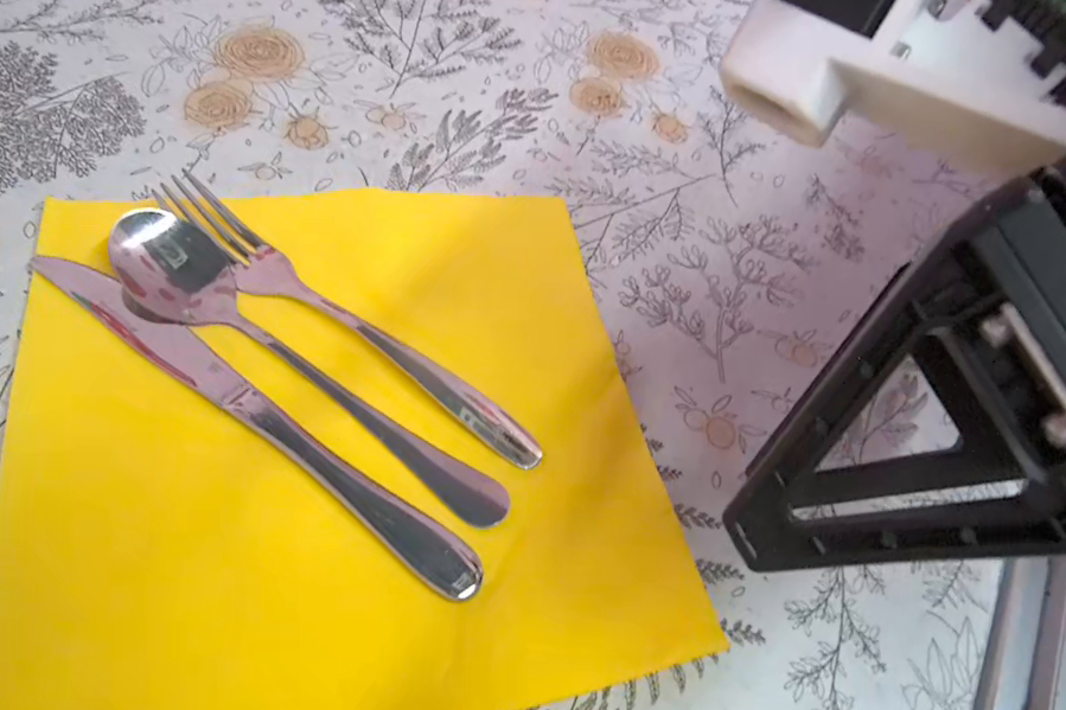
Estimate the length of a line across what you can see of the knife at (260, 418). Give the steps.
Real size ~ 18.5 cm
Edge pixels: (55, 257), (478, 589)
Size in pixels = sqrt((478 - 55)**2 + (589 - 257)**2) = 538 px
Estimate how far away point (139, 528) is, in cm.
23.5
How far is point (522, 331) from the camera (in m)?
0.302
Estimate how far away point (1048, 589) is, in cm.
28.4
